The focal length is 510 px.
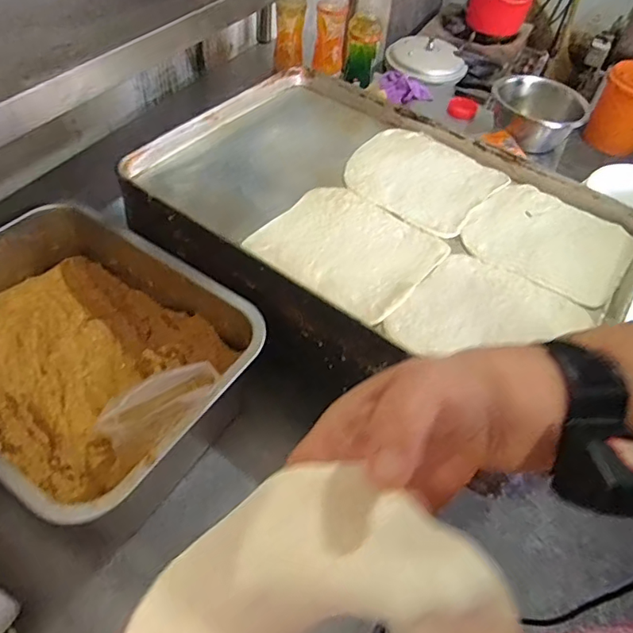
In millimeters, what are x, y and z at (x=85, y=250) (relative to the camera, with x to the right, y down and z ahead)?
(-314, -91, 697)

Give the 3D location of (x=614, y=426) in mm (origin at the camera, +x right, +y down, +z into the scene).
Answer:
(161, 59, 281)

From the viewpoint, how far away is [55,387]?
578mm

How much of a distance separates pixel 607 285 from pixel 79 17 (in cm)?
74.2

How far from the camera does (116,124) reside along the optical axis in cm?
103.1

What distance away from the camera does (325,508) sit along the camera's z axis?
8.46 inches

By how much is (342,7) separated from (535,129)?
48.1 centimetres

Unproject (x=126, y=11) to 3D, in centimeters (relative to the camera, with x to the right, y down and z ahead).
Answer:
(-24.8, -39.9, 64.8)

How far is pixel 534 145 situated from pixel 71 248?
90.3 cm

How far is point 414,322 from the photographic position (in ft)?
1.820

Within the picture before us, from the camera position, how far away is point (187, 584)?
0.741ft

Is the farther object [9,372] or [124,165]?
[124,165]

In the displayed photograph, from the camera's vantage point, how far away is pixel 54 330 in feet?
2.012

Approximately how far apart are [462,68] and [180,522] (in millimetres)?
1745

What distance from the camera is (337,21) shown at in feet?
3.534

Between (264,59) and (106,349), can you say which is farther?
(264,59)

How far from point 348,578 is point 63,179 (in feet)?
3.198

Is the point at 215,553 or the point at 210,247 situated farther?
the point at 210,247

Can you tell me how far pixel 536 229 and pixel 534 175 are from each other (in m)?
0.105

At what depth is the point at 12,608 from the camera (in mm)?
461

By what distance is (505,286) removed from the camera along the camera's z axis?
60.0cm

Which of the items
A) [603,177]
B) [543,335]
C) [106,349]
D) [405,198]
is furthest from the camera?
[603,177]

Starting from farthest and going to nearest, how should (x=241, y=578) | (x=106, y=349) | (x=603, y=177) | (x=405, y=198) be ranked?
1. (x=603, y=177)
2. (x=405, y=198)
3. (x=106, y=349)
4. (x=241, y=578)
